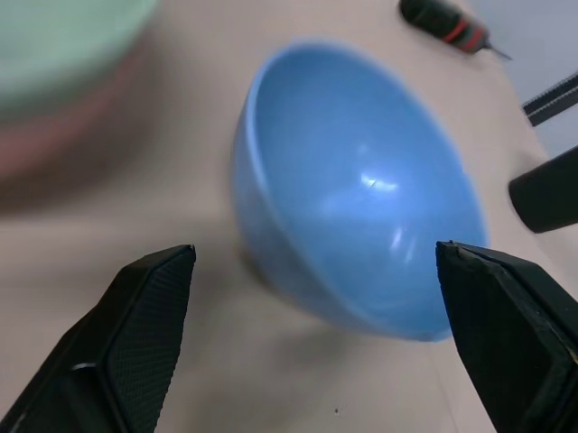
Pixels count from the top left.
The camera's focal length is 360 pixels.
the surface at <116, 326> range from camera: 6 centimetres
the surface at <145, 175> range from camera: 15 centimetres
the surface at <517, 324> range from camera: 6 centimetres
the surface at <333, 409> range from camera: 16 centimetres
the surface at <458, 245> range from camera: 9 centimetres
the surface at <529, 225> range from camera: 36 centimetres
